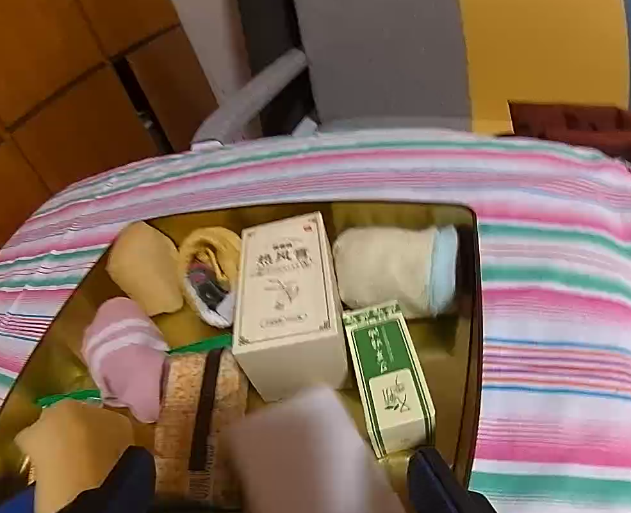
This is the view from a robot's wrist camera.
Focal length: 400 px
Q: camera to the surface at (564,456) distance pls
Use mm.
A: approx. 145mm
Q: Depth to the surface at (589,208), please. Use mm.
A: approx. 266mm
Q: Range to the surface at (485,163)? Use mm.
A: approx. 333mm
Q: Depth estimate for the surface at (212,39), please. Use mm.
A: approx. 1203mm
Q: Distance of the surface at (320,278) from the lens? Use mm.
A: approx. 201mm
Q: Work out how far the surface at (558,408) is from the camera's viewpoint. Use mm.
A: approx. 164mm
